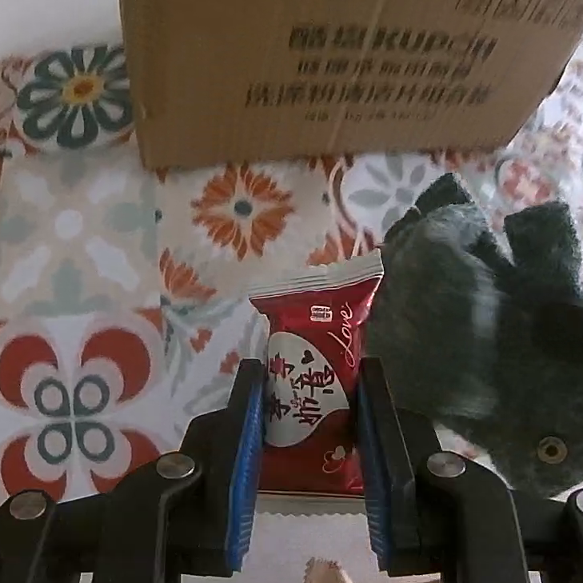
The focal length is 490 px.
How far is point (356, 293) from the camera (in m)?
0.117
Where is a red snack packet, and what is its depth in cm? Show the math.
Location: (316, 313)
Edge pixels: (307, 492), (317, 268)
Span in pixels = sqrt((317 - 307)^2 + (492 - 268)^2) = 224 px
Actual span ≈ 5.6 cm
Depth = focal length * actual span / span in pixels = 490 * 5.6 / 224 = 12.2 cm
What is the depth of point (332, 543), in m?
0.188
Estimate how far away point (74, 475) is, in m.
0.182
